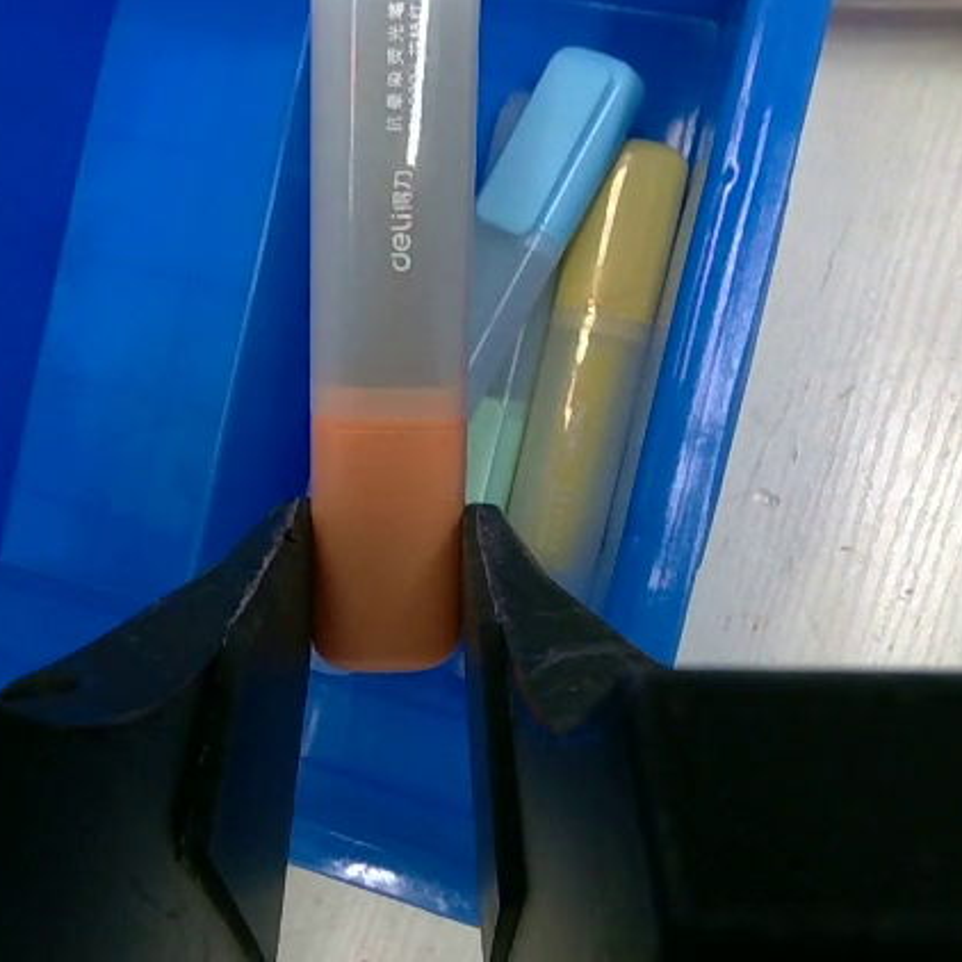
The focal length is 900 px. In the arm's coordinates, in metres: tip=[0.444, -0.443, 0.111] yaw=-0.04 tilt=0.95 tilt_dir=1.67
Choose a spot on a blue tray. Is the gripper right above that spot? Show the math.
Blue tray: at (12, 90)
Going straight down, the gripper lands at: (390, 524)
Offset right in the image ≈ -0.107 m
Offset up in the image ≈ 0.102 m
Image right, in the arm's axes = (cos(yaw), sin(yaw)) = (cos(-0.04), sin(-0.04)) = (0.999, -0.040)
Image up, in the arm's axes = (-sin(yaw), cos(yaw)) = (0.040, 0.999)
Move = offset right × image right + offset up × image up = -0.107 × (0.999, -0.040) + 0.102 × (0.040, 0.999) = (-0.103, 0.106) m
Goal = tip + move = (0.444, -0.443) + (-0.103, 0.106) = (0.341, -0.337) m
Distance to move = √((-0.103)² + 0.106²) = 0.148 m
Lined up (within 0.02 m)? 0.148 ≥ 0.02, so no
